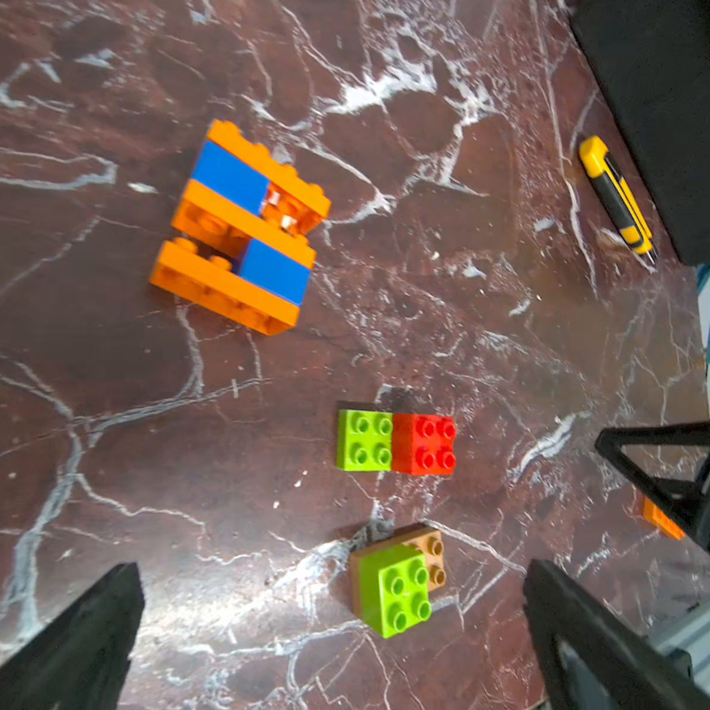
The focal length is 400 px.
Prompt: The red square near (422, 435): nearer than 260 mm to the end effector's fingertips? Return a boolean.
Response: True

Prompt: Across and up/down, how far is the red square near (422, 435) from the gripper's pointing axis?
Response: To line the gripper up with the red square near (422, 435) in its own frame, it should move 51 mm right and 50 mm down.

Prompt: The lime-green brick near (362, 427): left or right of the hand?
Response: Right, I think.

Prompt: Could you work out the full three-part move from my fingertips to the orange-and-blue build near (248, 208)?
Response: Move the gripper 37 mm left, 62 mm up and 127 mm forward.

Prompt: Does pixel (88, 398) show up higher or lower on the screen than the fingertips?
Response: In the picture, pixel (88, 398) appears higher than the fingertips.

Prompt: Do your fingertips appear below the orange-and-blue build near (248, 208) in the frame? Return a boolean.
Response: True.

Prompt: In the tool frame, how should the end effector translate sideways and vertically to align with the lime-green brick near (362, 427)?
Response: In the gripper's own frame, pointing the fingers straight at the lime-green brick near (362, 427) calls for a shift of 18 mm right and 49 mm down.

